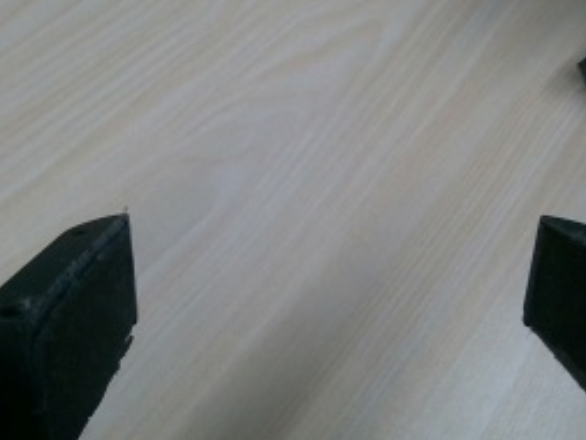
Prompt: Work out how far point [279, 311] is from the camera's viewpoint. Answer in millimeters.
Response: 179

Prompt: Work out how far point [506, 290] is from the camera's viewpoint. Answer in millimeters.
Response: 189

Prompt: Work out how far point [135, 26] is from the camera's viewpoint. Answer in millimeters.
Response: 231

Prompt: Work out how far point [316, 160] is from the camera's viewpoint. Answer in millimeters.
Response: 207

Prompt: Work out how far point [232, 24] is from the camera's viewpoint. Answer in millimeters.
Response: 236

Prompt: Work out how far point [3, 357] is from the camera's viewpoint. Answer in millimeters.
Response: 63

